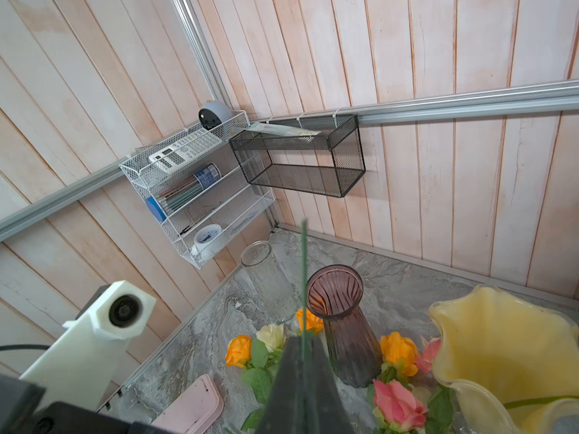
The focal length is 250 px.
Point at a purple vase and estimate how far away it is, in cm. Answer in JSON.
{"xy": [340, 326], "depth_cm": 41.4}
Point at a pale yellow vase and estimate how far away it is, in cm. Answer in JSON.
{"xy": [505, 354], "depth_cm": 31.0}
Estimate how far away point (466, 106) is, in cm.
43.5
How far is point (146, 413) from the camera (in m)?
0.57
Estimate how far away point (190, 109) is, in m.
0.72
